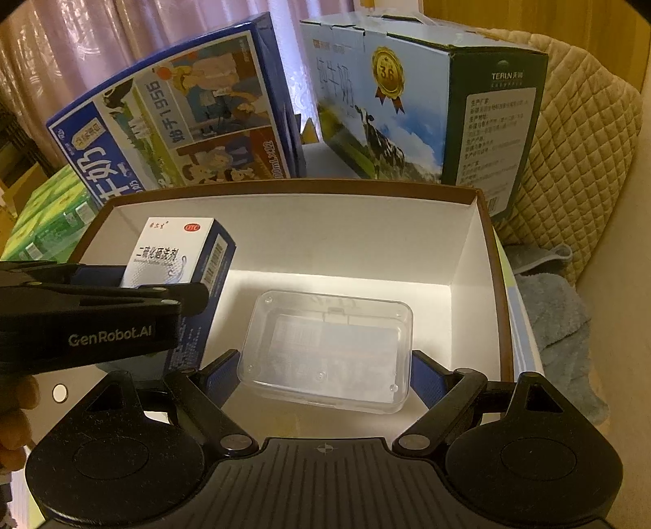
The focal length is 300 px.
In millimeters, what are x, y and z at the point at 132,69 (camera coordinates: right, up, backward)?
(-180, 198, -190)

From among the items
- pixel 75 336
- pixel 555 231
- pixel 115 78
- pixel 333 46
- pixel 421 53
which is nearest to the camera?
pixel 75 336

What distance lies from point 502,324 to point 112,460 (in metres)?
0.161

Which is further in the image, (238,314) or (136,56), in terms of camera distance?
(136,56)

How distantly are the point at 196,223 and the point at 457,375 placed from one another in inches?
6.90

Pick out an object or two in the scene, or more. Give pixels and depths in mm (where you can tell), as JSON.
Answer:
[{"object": "grey cloth", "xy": [557, 317], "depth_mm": 406}, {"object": "carton", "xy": [325, 228], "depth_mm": 238}, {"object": "clear plastic case", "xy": [325, 346]}, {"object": "quilted cushion", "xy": [582, 162]}]

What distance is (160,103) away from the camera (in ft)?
0.745

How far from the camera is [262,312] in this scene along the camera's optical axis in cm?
13.8

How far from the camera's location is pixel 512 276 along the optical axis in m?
0.267

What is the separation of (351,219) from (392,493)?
201mm

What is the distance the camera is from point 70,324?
0.231 feet

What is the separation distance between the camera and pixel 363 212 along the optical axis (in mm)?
216

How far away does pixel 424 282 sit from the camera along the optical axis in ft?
0.897

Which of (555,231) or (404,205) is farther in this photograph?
(555,231)

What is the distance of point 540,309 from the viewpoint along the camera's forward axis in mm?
402

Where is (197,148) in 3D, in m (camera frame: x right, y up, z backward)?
(-0.134, 0.139, -0.278)

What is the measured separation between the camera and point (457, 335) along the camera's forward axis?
22.7 centimetres

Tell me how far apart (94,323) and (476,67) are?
0.796ft
